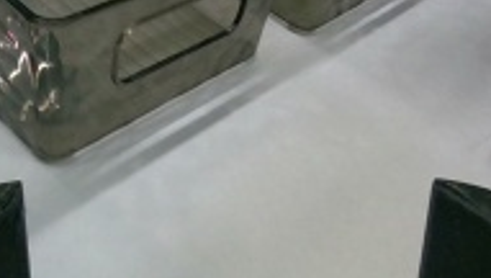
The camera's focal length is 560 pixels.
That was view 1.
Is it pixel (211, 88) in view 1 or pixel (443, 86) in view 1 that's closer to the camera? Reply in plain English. Going with pixel (211, 88) in view 1.
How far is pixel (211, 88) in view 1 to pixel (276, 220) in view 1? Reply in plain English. Approximately 8.9 centimeters.
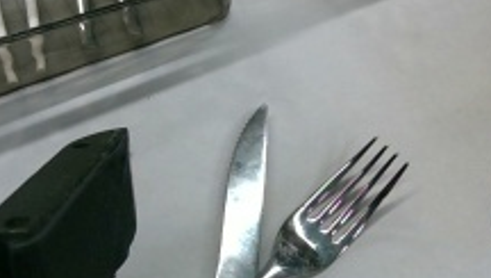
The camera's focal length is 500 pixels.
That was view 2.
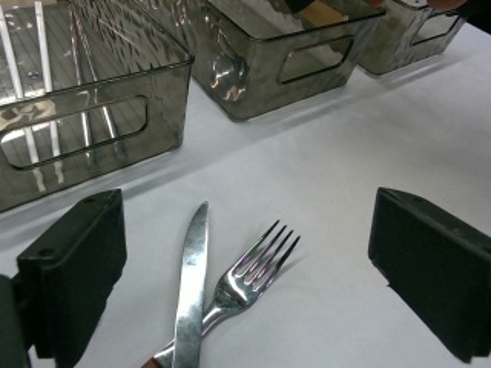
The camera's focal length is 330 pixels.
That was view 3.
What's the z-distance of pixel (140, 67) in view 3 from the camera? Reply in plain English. Around 27.1 centimeters.
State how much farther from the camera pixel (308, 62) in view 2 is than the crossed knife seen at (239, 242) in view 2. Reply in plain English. Pixel (308, 62) in view 2 is 5.2 centimeters farther back.
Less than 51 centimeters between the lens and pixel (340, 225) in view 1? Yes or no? yes
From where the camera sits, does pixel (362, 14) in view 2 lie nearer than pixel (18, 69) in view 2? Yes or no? no
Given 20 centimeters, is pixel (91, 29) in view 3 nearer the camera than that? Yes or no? no
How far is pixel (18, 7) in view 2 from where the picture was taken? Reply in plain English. Roughly 22.8 centimeters from the viewpoint.
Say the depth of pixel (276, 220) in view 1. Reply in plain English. That's 25.2 centimeters.
